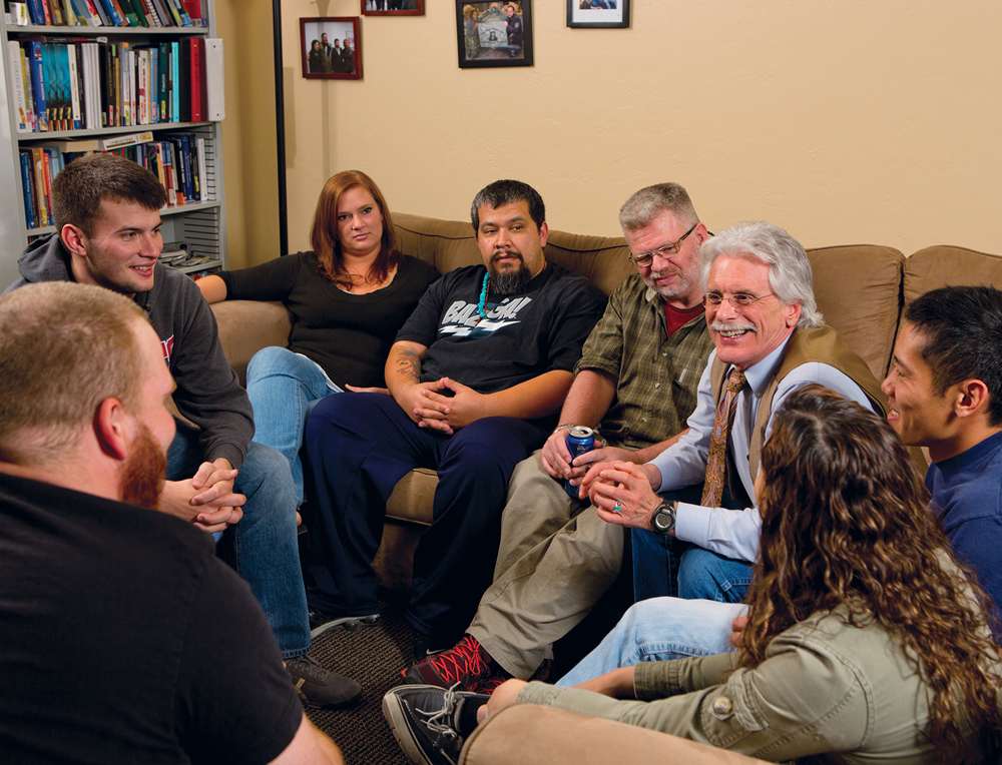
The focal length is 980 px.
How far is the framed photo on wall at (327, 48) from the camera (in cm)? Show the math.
Edge pixels: (300, 48), (362, 48)
Actual size ≈ 24.6 cm
Apparent size = 362 - 300 = 62 px
Distance from the camera = focal length × actual size / apparent size = 980 × 24.6 / 62 = 388.8 cm
